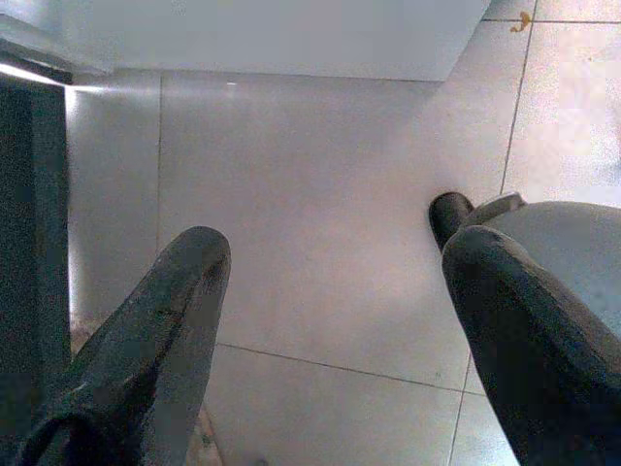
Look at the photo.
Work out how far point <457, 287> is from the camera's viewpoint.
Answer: About 9.9 cm.
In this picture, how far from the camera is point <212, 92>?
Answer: About 64.6 cm.
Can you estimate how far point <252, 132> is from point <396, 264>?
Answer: About 31.2 cm.
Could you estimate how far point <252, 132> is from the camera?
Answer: About 64.0 cm.
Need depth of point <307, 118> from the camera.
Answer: About 61.6 cm.
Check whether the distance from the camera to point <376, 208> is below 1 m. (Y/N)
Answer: Y.
